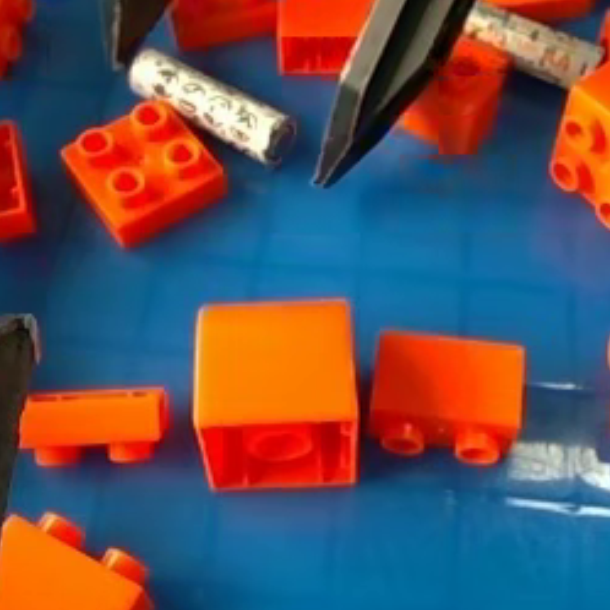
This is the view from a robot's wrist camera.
Q: Taking the top-left corner as the origin, which would have the maximum y pixel coordinate, the small orange plastic brick at (x=273, y=363) or the battery at (x=251, y=126)?
[A] the small orange plastic brick
[B] the battery
A: A
Q: With y measured upward from the image's bottom edge, which of the battery at (x=251, y=126) or the small orange plastic brick at (x=273, y=363) comes first when sorting by y descending?
[A] the small orange plastic brick
[B] the battery
A: B
